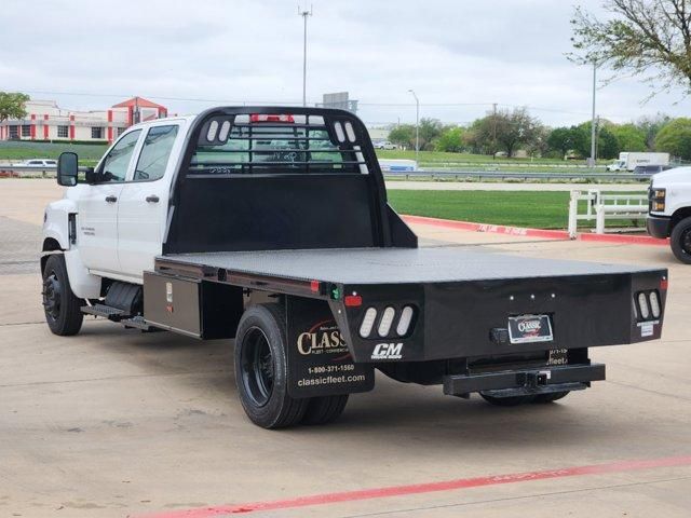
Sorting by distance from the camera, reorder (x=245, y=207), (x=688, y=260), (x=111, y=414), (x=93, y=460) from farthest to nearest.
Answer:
(x=688, y=260), (x=245, y=207), (x=111, y=414), (x=93, y=460)

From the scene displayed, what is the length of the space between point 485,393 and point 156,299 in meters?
2.95

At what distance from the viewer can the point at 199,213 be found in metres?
9.57

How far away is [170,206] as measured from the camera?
9484 mm

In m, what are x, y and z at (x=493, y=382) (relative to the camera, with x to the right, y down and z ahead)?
(0.90, 0.75, 7.18)

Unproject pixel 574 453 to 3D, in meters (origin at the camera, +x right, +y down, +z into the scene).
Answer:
(1.38, 1.17, 7.15)

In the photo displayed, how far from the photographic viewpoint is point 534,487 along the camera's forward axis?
250 inches

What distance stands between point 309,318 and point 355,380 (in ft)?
1.58

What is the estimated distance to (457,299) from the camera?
6.93 meters

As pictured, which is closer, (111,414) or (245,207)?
(111,414)

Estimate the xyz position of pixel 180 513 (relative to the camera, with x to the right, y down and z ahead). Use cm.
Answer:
(-81, 125, 584)

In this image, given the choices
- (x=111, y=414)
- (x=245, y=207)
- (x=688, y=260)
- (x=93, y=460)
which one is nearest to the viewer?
(x=93, y=460)

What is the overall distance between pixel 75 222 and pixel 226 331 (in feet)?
11.7

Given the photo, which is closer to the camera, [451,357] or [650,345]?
[451,357]

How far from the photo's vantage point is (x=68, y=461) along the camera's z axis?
6.88 meters

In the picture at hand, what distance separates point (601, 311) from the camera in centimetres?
741

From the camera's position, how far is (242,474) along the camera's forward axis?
261 inches

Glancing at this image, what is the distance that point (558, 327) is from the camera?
727 centimetres

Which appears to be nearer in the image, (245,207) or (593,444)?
(593,444)

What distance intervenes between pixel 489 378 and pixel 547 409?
5.15 feet

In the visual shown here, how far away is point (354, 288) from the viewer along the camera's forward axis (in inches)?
262

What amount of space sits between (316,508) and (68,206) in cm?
638

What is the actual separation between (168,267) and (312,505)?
3.44 metres
